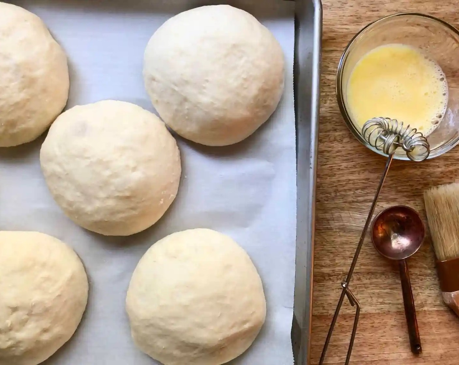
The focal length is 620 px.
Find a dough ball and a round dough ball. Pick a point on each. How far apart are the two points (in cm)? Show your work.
Dough ball: pixel (214, 74), depth ≈ 50.6 cm
Round dough ball: pixel (111, 166), depth ≈ 50.3 cm
Gap across the image ≈ 11.2 cm
Depth gap = 50.6 − 50.3 = 0.3 cm
Distance = √(gap across the image² + depth gap²) = √(11.2² + 0.3²) = 11.2 cm
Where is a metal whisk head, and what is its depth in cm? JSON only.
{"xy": [395, 138], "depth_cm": 50.8}
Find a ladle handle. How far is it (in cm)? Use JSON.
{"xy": [409, 308], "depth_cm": 53.3}
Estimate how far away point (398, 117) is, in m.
0.538
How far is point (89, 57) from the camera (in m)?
0.538
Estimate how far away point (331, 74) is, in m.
0.545
